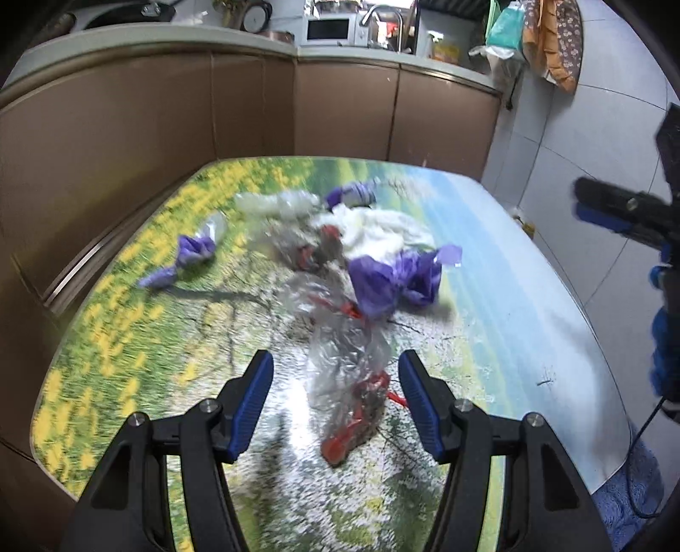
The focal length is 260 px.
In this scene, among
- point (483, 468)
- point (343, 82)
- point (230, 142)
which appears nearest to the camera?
point (483, 468)

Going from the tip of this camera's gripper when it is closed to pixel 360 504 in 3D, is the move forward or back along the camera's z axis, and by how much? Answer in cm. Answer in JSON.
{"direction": "back", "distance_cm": 2.6}

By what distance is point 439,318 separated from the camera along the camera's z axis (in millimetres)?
207

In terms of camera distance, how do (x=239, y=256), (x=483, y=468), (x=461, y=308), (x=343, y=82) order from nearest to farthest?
(x=483, y=468), (x=461, y=308), (x=239, y=256), (x=343, y=82)

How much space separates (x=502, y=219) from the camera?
0.366 meters

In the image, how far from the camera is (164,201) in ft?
1.487

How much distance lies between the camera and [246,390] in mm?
82

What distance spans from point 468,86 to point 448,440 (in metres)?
1.224

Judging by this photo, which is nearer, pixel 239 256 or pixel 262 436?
pixel 262 436

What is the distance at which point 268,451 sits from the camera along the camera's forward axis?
0.412 ft

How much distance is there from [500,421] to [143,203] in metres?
0.596

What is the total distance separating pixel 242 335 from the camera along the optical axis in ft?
0.604

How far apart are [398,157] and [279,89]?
0.601m

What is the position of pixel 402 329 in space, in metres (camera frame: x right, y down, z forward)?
(0.052, 0.034, 0.198)

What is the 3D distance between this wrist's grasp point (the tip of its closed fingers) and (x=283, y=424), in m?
0.059

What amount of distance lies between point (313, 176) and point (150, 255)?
0.945ft

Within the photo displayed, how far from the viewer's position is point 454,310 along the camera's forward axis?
8.49 inches

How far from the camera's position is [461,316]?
21.0 cm

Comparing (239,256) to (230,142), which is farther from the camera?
(230,142)

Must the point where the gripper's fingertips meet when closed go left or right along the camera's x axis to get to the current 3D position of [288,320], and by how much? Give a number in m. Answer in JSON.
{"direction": "left", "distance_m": 0.037}

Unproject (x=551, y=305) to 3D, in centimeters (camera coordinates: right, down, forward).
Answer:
(24.9, 2.3, 22.7)

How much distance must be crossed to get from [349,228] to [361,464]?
0.202 metres

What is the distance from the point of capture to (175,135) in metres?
0.422

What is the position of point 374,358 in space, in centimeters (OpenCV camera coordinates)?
(2.1, 4.0, 13.9)

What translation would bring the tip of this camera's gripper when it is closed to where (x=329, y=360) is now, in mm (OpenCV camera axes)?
(-4, 6, 8)

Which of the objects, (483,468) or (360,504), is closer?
(483,468)

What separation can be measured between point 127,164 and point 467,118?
3.897 ft
